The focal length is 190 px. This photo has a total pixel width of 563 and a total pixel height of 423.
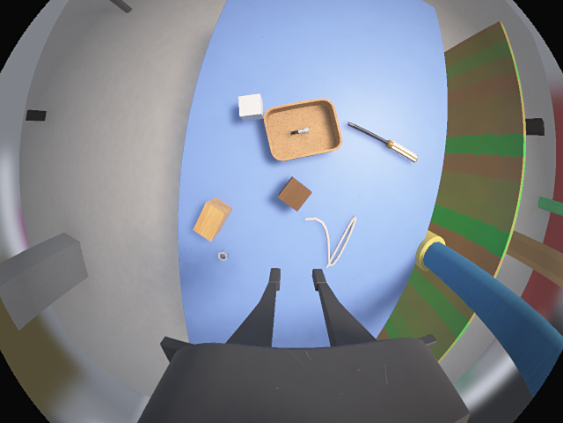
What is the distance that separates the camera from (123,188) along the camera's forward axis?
99.2cm

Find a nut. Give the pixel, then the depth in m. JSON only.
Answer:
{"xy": [224, 253], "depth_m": 0.375}

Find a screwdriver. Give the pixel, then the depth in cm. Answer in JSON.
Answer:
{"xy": [389, 144], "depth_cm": 31.2}

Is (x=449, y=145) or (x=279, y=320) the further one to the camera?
(x=449, y=145)

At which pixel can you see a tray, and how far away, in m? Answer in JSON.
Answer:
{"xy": [298, 119], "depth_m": 0.320}

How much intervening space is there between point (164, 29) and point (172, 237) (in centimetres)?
143.4

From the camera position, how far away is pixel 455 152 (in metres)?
0.436

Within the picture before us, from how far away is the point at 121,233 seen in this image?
107.0cm

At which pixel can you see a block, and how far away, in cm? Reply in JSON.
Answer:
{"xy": [294, 194], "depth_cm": 31.4}

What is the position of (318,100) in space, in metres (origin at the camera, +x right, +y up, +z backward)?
(0.061, 0.187, -0.287)

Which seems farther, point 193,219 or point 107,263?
point 107,263

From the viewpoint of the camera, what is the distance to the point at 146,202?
3.314ft

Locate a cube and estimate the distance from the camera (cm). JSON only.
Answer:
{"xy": [251, 107], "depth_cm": 28.6}

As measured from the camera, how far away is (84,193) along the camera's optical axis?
1009 mm

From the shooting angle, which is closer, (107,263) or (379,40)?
(379,40)

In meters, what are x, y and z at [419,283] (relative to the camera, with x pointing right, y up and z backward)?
(0.487, -0.254, -0.537)

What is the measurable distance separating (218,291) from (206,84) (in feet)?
1.467

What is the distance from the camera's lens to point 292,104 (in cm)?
29.0

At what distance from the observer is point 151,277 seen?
114.0 centimetres

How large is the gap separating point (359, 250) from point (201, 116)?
16.32 inches

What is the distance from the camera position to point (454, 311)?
34.1 centimetres

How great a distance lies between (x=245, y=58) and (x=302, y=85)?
127mm
